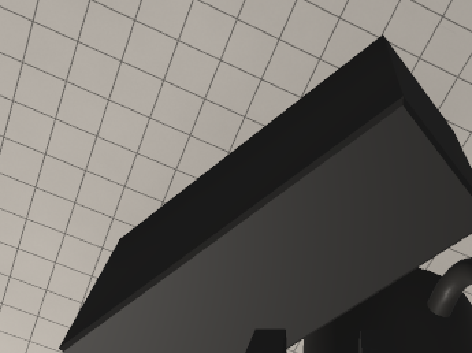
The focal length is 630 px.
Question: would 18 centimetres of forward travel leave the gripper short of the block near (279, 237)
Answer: No

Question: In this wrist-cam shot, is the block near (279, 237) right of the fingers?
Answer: No

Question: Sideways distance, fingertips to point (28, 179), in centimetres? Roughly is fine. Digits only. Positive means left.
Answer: 12

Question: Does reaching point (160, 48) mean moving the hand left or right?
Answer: left

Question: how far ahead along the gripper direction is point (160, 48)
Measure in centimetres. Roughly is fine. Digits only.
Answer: 15

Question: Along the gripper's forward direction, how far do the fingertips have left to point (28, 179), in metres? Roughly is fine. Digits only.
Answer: 0.14

